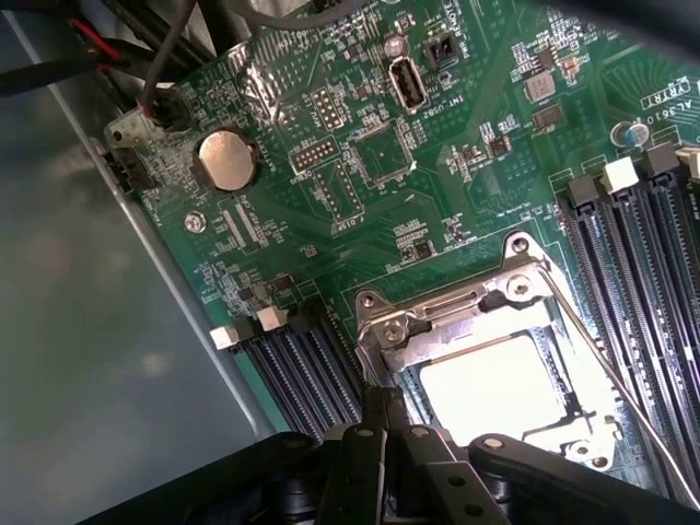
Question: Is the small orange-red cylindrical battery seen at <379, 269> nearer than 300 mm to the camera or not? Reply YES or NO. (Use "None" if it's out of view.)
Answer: None

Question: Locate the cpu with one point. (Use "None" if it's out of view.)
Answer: <492, 385>

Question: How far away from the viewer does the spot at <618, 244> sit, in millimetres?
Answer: 136 mm.

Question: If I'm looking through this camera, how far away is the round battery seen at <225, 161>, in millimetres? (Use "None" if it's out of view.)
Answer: 146 mm.

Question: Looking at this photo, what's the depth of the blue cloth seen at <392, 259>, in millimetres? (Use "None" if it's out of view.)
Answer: None

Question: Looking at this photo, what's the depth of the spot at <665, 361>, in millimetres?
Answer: 147 mm.

